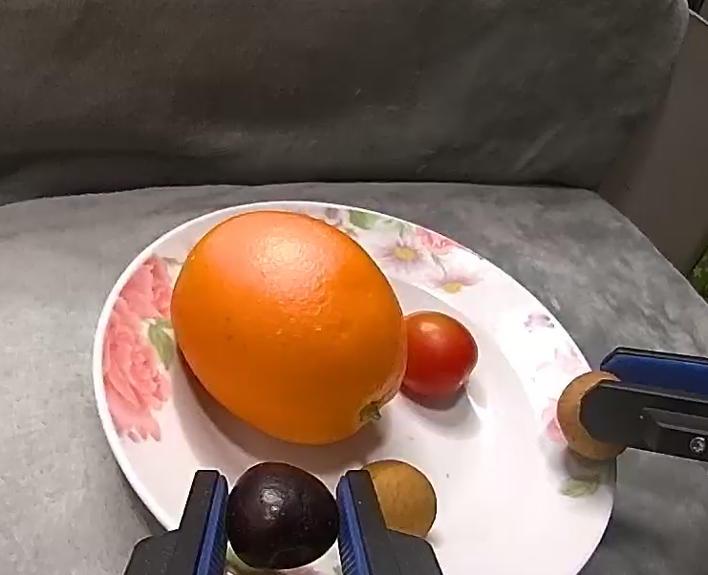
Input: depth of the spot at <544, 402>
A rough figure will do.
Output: 21 cm
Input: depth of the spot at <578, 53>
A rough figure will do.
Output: 36 cm
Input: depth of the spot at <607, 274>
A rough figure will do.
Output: 35 cm
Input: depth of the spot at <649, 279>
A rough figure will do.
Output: 37 cm
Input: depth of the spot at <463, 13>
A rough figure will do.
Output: 30 cm
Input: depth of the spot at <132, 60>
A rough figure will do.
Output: 23 cm
